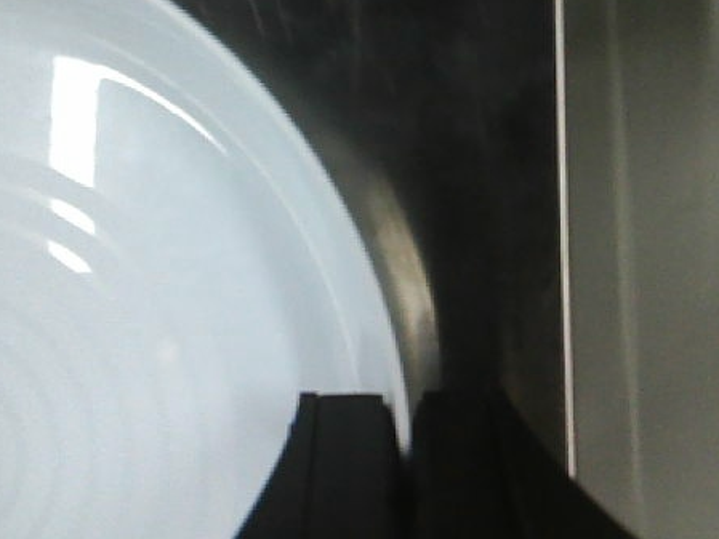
### For the log: distance between pixel (498, 221) and pixel (596, 517), in millimeters?
68

### Tell me the distance from the camera to pixel (596, 517). Answer in millimeters.
83

### Verify: pixel (364, 290) has smaller depth from the camera than pixel (444, 525).
nope

### Can you tell how much farther the camera is from pixel (702, 450) than from pixel (4, 2), in millimeters?
781

### farther from camera: pixel (498, 221) or pixel (12, 512)?
pixel (12, 512)

